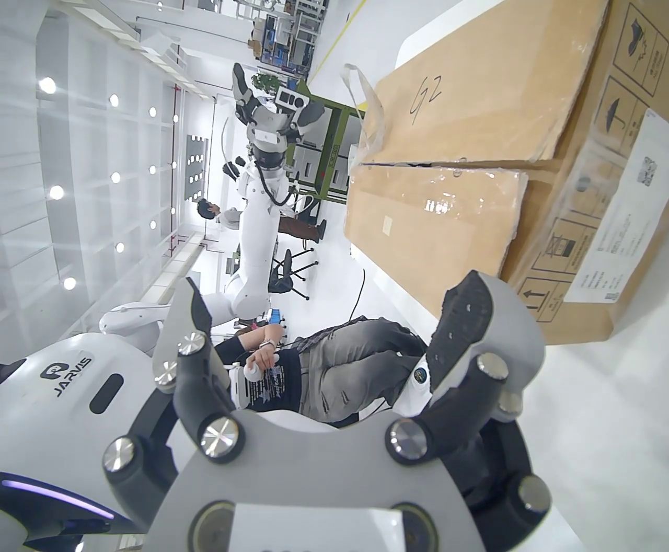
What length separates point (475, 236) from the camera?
0.168 metres

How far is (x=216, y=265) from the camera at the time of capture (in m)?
7.022

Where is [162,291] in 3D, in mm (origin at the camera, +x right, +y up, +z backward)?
(-4652, -692, -7002)

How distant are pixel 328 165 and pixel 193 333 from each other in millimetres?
1932

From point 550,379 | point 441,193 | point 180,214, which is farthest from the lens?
point 180,214

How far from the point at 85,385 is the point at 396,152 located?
0.520 meters

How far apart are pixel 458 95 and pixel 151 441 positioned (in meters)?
0.277

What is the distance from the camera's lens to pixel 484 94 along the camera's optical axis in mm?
168

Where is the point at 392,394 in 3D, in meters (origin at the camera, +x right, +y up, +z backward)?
(0.247, -0.471, -0.914)

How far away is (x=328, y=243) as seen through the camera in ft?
10.699

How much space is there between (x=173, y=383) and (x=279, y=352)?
1176mm

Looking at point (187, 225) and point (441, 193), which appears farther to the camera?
point (187, 225)

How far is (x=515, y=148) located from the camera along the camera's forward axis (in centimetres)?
14.1

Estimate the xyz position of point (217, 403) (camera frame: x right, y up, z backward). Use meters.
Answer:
(-0.030, -0.037, -0.067)

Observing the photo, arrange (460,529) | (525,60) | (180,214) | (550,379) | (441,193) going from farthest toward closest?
(180,214) → (550,379) → (441,193) → (525,60) → (460,529)

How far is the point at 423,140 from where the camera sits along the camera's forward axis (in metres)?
0.232

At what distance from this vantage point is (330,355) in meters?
1.094

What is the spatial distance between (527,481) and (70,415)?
0.476m

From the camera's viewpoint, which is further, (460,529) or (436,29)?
(436,29)

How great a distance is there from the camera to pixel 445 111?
0.206 m

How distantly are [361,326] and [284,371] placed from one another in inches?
15.79

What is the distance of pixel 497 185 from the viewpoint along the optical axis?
5.92 inches

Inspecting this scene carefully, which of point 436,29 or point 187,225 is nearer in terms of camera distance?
point 436,29
